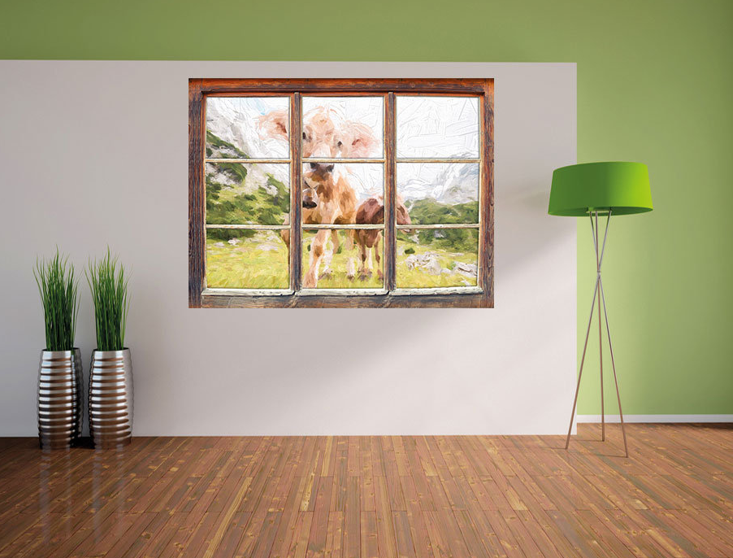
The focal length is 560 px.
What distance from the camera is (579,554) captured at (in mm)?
2274

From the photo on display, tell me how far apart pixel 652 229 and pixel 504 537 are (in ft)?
9.36

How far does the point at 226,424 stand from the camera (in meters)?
3.98

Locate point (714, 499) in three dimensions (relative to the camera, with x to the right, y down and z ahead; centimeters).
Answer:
(174, 110, 284)

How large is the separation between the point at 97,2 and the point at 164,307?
2305 mm

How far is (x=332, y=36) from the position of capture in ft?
13.6

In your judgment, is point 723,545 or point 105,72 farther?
point 105,72

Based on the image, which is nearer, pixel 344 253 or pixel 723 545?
pixel 723 545

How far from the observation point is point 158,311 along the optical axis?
156 inches

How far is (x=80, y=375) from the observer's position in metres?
3.77

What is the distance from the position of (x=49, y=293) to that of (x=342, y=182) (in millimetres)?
2106

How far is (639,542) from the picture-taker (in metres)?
2.38

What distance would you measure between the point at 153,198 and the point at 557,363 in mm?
3072

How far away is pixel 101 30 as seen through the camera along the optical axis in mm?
4131

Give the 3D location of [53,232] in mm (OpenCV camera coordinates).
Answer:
(-2186, -326, 3935)

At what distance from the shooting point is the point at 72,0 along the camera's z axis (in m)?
4.12

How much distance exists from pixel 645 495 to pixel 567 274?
5.24ft

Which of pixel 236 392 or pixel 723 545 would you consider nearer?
pixel 723 545

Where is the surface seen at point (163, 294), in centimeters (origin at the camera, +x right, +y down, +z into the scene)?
(-143, 11, 398)

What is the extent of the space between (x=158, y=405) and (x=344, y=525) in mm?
1989

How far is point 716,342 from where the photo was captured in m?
4.31
